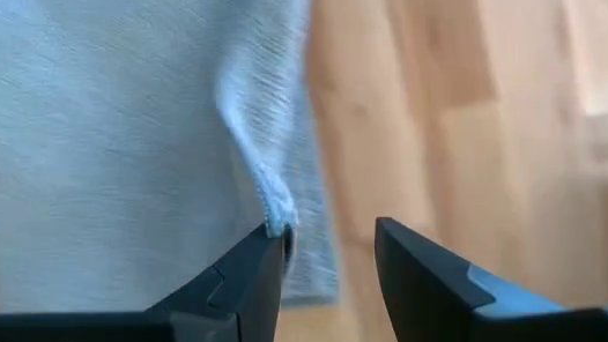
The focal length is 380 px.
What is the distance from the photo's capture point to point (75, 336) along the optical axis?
1.37 inches

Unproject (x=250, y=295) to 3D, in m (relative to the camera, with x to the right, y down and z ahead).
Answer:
(-0.009, 0.021, 0.064)

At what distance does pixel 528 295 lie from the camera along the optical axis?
0.07 m

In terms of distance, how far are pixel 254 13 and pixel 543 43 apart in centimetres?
13.8

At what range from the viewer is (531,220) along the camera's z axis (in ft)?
0.60

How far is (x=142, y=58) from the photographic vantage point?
0.15m

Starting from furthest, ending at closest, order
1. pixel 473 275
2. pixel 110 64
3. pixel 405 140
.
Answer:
pixel 405 140 > pixel 110 64 > pixel 473 275

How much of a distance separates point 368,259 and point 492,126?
3.38 inches

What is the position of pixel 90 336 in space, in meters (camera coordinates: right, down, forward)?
(-0.020, 0.016, 0.035)

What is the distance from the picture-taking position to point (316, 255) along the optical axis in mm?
166

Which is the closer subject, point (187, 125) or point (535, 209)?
point (187, 125)

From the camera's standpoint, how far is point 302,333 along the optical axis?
16.7cm

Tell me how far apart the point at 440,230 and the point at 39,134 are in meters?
0.18

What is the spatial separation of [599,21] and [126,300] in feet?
0.84

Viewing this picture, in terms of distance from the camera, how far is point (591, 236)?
0.619ft

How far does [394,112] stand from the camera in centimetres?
17.1

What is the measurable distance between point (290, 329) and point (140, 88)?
4.81 inches

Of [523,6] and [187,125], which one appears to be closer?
[187,125]

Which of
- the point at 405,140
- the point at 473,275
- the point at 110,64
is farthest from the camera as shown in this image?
the point at 405,140

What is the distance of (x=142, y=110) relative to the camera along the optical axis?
0.15 metres

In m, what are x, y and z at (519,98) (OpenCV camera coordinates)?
(0.102, -0.034, 0.180)

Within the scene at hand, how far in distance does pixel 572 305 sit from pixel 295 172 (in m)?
0.15
